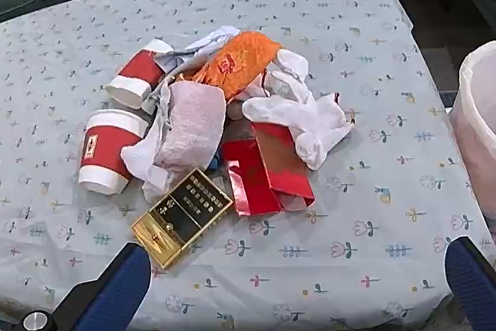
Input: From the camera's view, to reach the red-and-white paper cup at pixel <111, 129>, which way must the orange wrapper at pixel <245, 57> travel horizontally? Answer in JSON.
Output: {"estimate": "left"}
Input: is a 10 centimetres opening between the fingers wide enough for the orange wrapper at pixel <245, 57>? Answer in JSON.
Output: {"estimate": true}
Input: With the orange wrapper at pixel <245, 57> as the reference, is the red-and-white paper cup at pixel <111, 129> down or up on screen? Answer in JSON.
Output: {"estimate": "down"}
